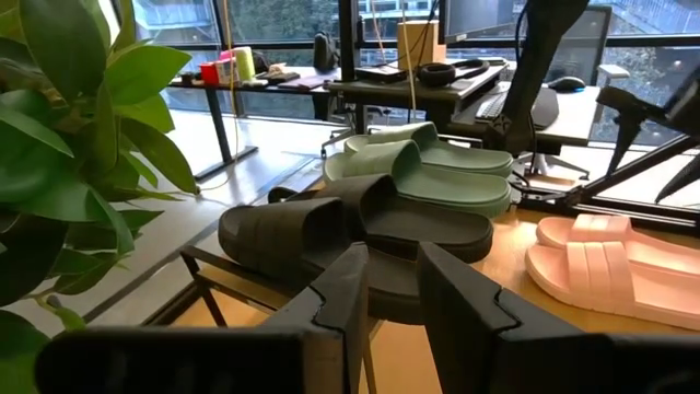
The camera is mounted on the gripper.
The fingertips would draw level with the askew black slide at (395, 222) after a forward move of 27 cm.
For alignment with the askew black slide at (395, 222), the direction of travel is right.
